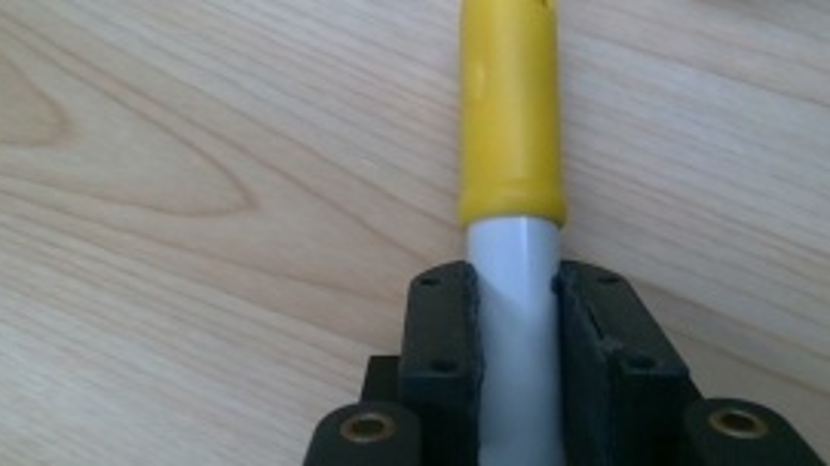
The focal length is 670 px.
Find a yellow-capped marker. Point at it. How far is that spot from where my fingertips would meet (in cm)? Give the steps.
Where the fingertips would meet: at (511, 308), depth ≈ 11.2 cm
Yellow-capped marker: at (513, 133), depth ≈ 8.9 cm
Ahead = object depth - fingertip depth = 8.9 - 11.2 = -2.3 cm
Right of the fingertips ≈ -0.2 cm
Down from the fingertips ≈ -2.5 cm
Straight-line distance = √(ahead² + right² + down²) = √((-2.3)² + (-0.2)² + (-2.5)²) = 3.4 cm
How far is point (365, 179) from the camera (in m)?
0.121
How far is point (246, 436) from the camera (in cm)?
11.5
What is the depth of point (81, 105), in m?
0.126
